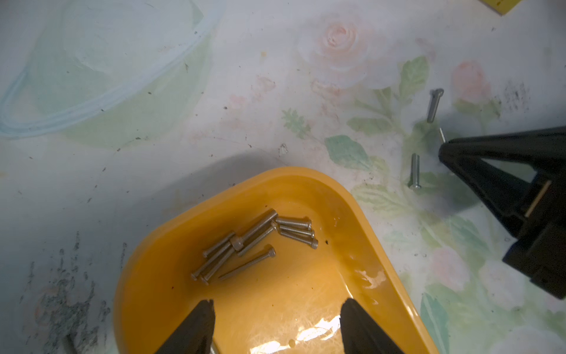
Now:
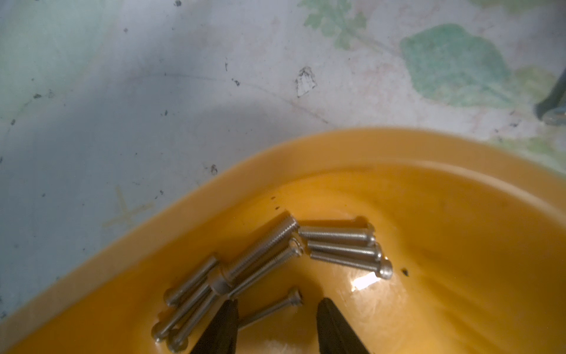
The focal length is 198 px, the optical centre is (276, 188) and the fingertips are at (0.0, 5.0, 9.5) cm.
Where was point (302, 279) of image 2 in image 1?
[276, 245]
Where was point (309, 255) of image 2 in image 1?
[280, 233]
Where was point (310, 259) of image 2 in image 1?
[280, 235]
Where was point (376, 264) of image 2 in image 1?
[311, 240]
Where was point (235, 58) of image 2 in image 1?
[250, 135]
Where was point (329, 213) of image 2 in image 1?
[291, 209]
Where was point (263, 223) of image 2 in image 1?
[259, 214]
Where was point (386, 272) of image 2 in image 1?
[315, 244]
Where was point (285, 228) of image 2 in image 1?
[271, 216]
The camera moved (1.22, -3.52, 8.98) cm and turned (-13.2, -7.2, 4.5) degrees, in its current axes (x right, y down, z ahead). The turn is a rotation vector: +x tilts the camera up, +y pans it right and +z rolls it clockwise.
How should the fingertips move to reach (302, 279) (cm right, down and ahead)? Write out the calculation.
In image 1: (276, 245)
Lens distortion: small
Corrected for the turn = (276, 245) rotated by (13.2, 7.2, -4.5) degrees = (303, 197)
Disparity in y = 197 - 279 = -82 px
Pixels from centre = 197 - 188 = 9 px
Depth = (focal length * move down - pixels from centre * move ahead) / disparity = (198 * (-3.52) - 9 * 8.98) / (-82) = (-696.96 - 80.82) / (-82) = -777.78 / (-82) = 9.5 cm
Right of the camera ~ 1.2 cm
Down from the camera ~ 4.0 cm
From the fingertips = (right, down, depth) - fingertips = (1.2, 4.0, 9.5) - (0.0, 5.0, 9.5) = (1.2, -1.0, 0.0) cm
Would closing now pinch that exact spot? yes
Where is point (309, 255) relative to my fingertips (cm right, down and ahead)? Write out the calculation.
In image 1: (280, 233)
Lens distortion: small
Corrected for the turn = (280, 233) rotated by (13.2, 7.2, -4.5) degrees = (306, 185)
Disparity in y = 185 - 255 = -70 px
Pixels from centre = 185 - 188 = -3 px
Depth = (focal length * move down - pixels from centre * move ahead) / disparity = (198 * (-3.52) - (-3) * 8.98) / (-70) = (-696.96 - (-26.94)) / (-70) = -670.02 / (-70) = 9.6 cm
Right of the camera ~ 1.6 cm
Down from the camera ~ 3.0 cm
From the fingertips = (right, down, depth) - fingertips = (1.6, 3.0, 9.6) - (0.0, 5.0, 9.5) = (1.6, -2.0, 0.1) cm
Would closing now pinch that exact spot? maybe
